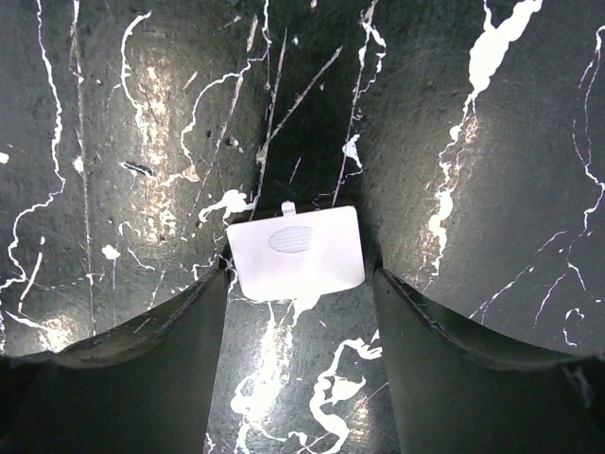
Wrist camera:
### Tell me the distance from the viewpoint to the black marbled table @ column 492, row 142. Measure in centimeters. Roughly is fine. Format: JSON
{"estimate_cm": 13}

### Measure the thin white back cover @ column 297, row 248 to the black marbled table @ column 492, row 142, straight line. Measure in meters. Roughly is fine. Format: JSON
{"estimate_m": 0.08}

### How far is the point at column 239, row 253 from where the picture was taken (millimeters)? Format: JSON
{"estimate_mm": 142}

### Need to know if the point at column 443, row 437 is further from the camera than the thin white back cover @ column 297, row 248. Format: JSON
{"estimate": false}

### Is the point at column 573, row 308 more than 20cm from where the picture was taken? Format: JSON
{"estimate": false}

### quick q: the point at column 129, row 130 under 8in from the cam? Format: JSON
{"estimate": true}

